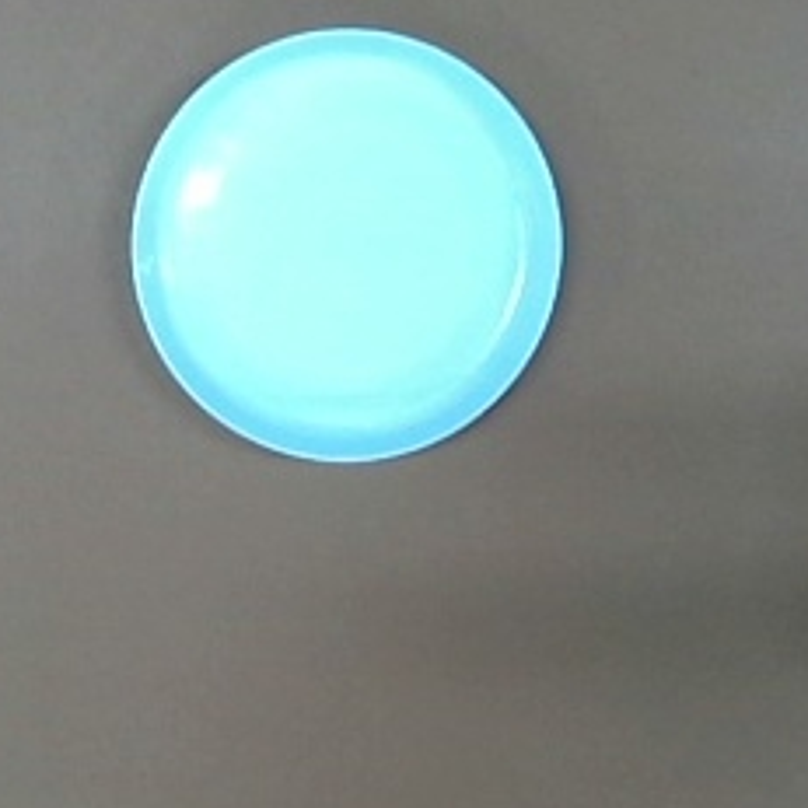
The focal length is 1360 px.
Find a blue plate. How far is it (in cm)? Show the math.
Position in the image: (344, 222)
Edge pixels: (348, 29), (348, 459)
Span in the image = 459 − 29 = 430 px
Real span ≈ 18.5 cm
Distance from the camera = focal length × real span ÷ span in the image = 1360 × 18.5 ÷ 430 = 58.5 cm
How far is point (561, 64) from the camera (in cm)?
59.3
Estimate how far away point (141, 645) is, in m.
0.628
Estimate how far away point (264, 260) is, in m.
0.599
